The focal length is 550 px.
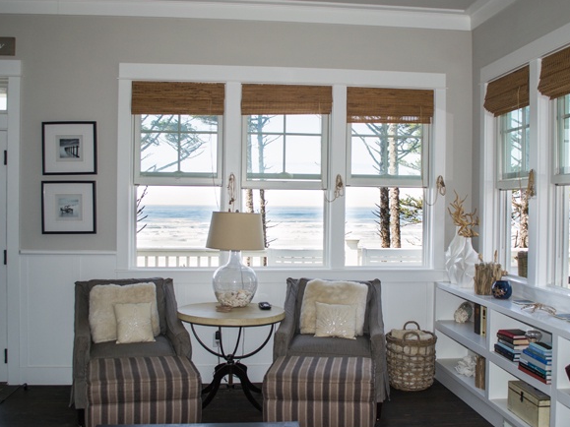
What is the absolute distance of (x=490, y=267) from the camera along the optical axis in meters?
3.87

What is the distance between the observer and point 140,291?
389cm

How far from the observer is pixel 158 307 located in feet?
13.1

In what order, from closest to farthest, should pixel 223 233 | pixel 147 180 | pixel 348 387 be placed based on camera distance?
pixel 348 387
pixel 223 233
pixel 147 180

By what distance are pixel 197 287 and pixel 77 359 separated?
111 centimetres

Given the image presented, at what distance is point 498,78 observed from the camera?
413 centimetres

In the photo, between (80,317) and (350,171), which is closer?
(80,317)

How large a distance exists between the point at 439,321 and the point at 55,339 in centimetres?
306

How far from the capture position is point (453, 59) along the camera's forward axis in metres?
4.54

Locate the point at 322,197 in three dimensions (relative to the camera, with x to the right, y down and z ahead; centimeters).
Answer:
(31, -14, 456)

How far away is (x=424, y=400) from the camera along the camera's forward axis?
12.9 feet

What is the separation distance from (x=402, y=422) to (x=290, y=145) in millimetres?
2270

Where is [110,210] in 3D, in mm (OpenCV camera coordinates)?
(-1377, -28, 4364)

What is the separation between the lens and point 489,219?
4.31 meters

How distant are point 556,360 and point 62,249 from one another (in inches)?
140

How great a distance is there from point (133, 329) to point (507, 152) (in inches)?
119

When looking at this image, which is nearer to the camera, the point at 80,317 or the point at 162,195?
the point at 80,317

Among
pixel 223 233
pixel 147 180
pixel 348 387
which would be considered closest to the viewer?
pixel 348 387

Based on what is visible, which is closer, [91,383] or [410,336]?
[91,383]

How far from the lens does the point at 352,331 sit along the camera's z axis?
3.78 meters

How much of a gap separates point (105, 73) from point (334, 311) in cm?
257

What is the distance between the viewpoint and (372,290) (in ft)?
13.1

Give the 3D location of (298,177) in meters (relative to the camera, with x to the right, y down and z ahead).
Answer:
(0.12, -0.30, 4.52)
